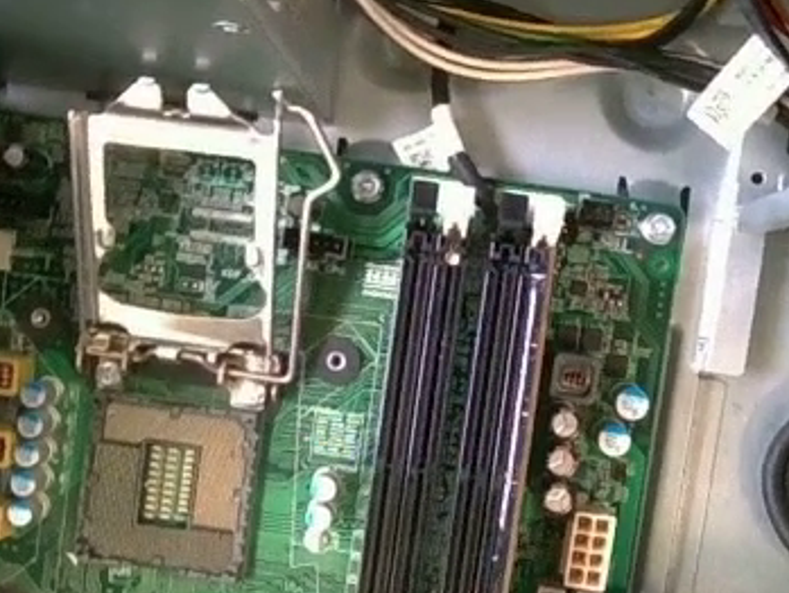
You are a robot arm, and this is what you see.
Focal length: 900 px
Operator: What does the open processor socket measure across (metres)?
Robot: 0.041
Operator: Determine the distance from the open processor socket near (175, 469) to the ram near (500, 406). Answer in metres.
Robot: 0.083
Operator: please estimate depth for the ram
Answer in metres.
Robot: 0.216
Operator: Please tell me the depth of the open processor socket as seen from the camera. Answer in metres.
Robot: 0.223
